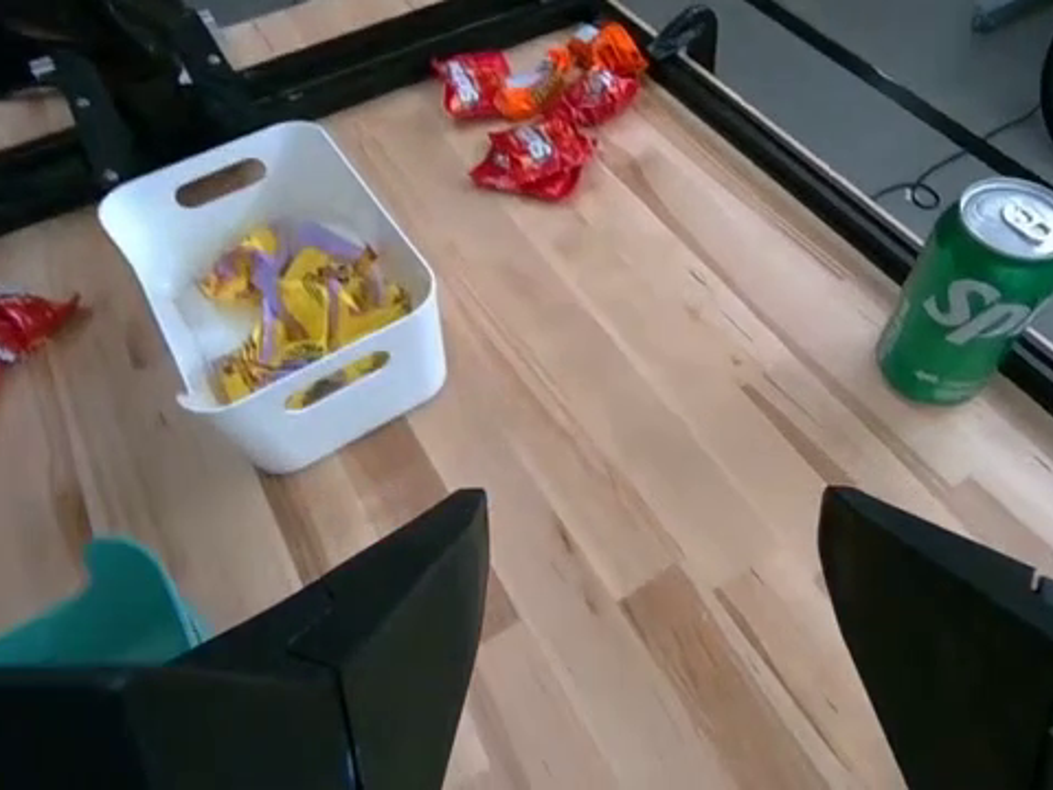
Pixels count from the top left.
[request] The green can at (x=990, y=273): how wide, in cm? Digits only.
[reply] 6.1
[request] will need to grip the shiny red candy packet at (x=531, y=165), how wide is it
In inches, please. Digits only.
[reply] 2.9
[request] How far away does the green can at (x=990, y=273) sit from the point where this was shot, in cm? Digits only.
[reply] 33.0
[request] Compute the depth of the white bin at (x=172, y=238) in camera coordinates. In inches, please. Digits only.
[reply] 17.7
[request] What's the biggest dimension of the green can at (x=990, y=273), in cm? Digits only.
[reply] 12.8
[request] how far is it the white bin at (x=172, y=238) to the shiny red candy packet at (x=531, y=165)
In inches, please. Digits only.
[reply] 9.6
